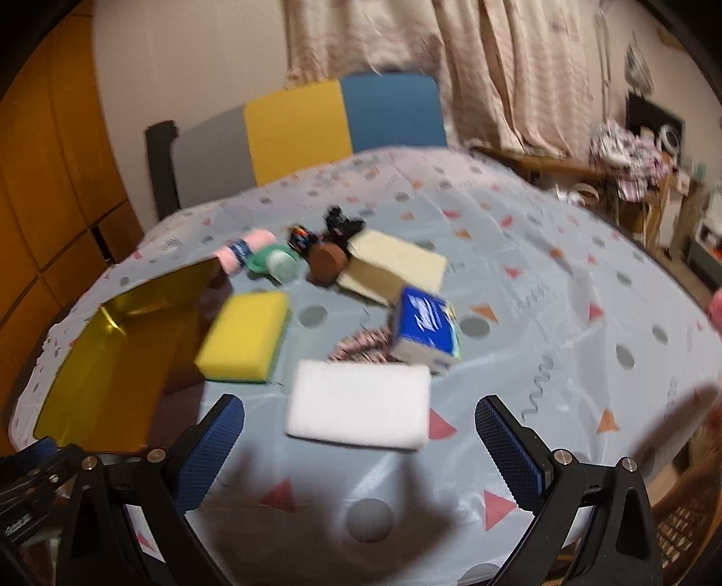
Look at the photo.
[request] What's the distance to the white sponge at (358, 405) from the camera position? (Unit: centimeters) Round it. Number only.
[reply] 18
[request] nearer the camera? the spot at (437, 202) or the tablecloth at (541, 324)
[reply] tablecloth at (541, 324)
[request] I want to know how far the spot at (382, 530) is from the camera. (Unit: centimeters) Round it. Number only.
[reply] 13
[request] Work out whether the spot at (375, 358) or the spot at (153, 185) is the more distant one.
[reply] spot at (153, 185)
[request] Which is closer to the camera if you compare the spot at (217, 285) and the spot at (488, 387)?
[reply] spot at (488, 387)
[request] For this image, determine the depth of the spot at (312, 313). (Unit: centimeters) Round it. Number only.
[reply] 30
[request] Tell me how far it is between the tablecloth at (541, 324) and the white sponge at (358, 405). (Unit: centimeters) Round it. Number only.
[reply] 21
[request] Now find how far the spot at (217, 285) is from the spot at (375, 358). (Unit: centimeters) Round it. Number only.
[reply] 21
